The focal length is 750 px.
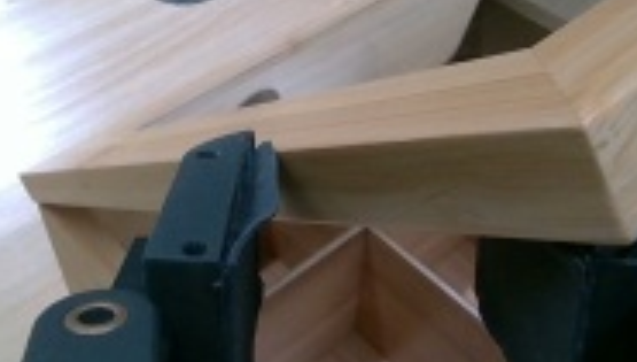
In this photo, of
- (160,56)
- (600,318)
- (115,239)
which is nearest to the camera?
(600,318)

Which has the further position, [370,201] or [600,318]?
[370,201]

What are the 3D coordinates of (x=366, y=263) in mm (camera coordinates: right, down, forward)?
(17, 29, 265)

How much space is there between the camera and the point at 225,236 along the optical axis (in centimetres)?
7.8

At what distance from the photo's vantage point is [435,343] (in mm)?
256

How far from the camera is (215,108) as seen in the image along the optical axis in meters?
0.29

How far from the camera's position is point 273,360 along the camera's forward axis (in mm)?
265

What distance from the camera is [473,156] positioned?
0.08 metres

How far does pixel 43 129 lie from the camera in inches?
15.19

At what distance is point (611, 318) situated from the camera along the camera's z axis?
75 mm

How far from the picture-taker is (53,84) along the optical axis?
0.41 metres

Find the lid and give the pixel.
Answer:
(542,112)

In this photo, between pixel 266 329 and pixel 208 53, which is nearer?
pixel 266 329

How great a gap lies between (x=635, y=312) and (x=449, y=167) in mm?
24

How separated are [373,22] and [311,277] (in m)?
0.13

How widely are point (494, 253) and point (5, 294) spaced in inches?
10.69

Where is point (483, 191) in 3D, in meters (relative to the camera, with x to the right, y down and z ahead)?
(0.018, 0.001, 0.082)

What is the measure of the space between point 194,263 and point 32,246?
0.29 metres
